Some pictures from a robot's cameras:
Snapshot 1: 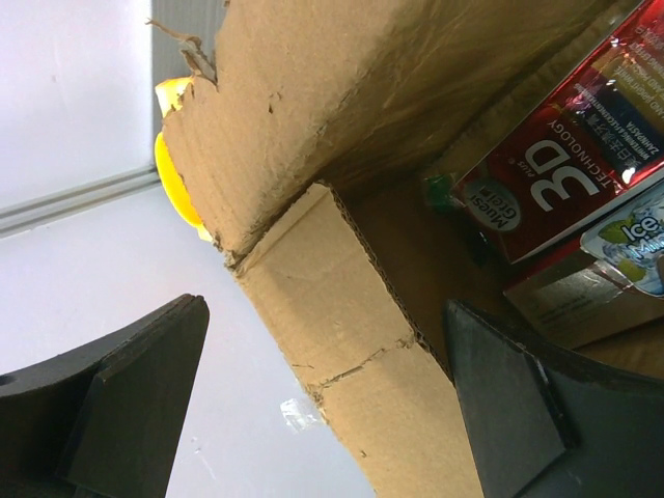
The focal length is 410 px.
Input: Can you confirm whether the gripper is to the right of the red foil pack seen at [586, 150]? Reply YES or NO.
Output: NO
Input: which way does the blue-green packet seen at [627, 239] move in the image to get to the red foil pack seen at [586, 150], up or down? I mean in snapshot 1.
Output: Up
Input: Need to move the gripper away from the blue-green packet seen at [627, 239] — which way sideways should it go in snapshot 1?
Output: Left
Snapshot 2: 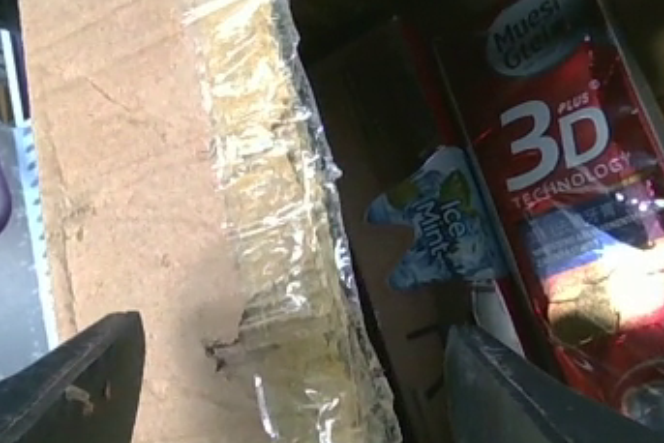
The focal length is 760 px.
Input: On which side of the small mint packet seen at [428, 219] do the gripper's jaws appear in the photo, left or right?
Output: Left
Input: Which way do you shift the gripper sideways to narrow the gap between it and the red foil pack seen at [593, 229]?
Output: Right
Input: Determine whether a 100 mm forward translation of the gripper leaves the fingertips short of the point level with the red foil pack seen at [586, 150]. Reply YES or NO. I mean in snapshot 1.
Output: NO
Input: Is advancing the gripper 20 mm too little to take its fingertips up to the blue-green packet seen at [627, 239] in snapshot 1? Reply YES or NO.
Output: YES
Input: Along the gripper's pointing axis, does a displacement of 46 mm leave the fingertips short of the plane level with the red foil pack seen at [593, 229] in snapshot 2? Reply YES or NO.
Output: YES
